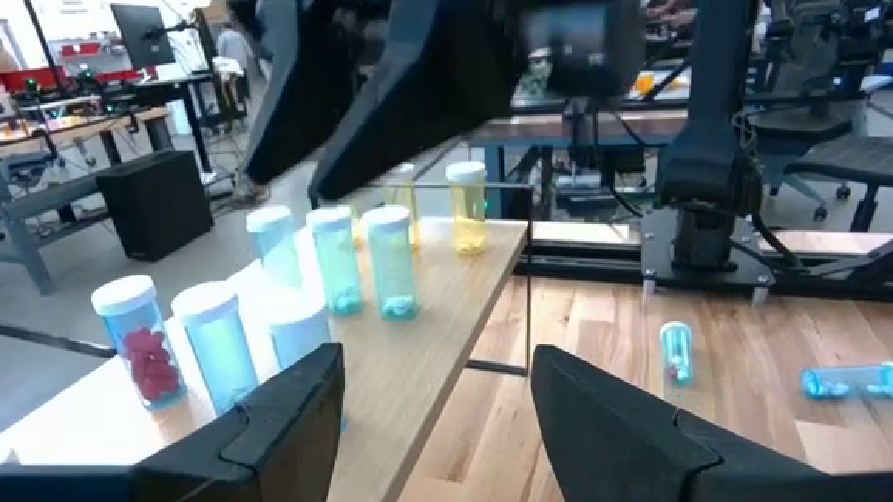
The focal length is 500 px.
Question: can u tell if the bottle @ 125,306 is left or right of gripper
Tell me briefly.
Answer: My answer: left.

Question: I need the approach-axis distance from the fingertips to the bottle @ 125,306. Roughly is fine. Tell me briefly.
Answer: The bottle @ 125,306 is 10 cm ahead.

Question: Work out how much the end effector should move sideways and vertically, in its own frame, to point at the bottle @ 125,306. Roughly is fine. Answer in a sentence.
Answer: Move the gripper 13 cm to the left and 3 cm down.

